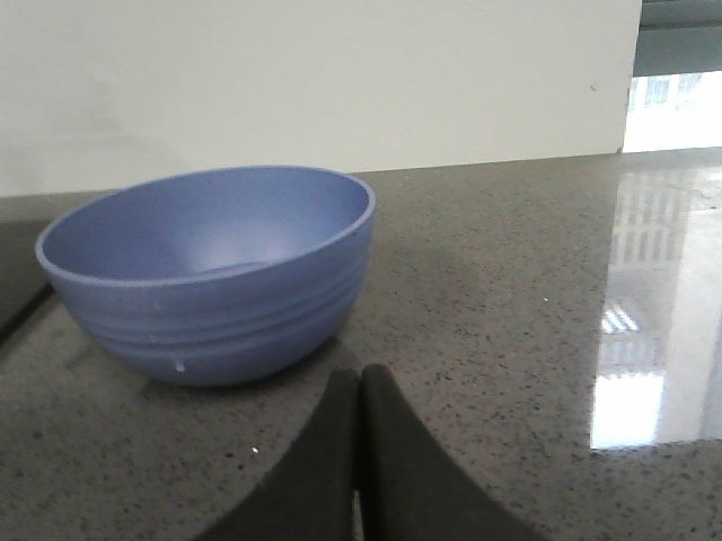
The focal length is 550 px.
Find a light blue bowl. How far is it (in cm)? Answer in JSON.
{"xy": [211, 301], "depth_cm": 19.5}
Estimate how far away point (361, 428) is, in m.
0.09
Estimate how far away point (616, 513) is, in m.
0.18
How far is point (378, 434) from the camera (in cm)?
8.7
